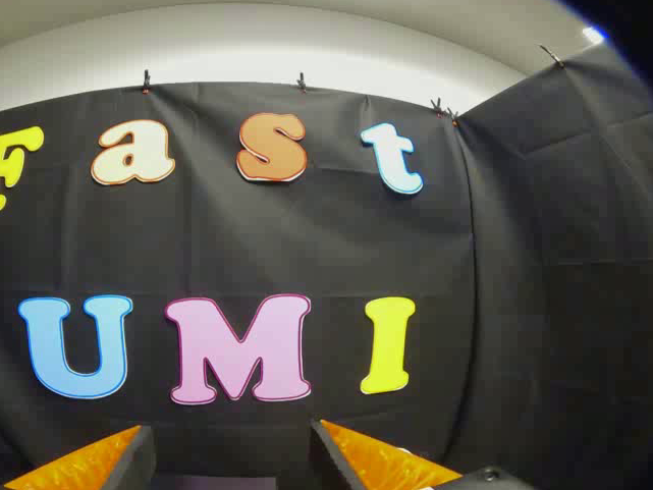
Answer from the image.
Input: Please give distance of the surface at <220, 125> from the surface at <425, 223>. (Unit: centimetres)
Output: 68.1 centimetres
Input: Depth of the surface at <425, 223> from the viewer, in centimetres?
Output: 98.5 centimetres
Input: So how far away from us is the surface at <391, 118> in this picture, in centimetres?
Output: 105.6 centimetres
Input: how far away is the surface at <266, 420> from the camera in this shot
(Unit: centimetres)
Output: 71.4 centimetres
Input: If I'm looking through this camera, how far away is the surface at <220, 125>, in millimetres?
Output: 846 millimetres
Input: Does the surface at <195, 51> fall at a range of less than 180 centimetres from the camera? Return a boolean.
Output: True
